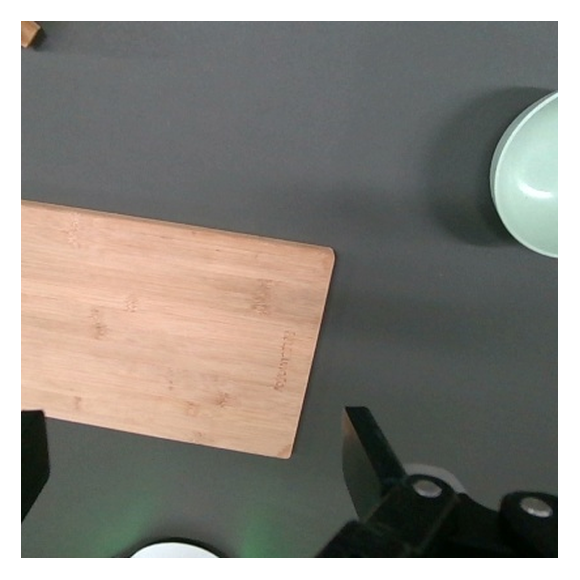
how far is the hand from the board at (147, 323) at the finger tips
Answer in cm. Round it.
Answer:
34 cm
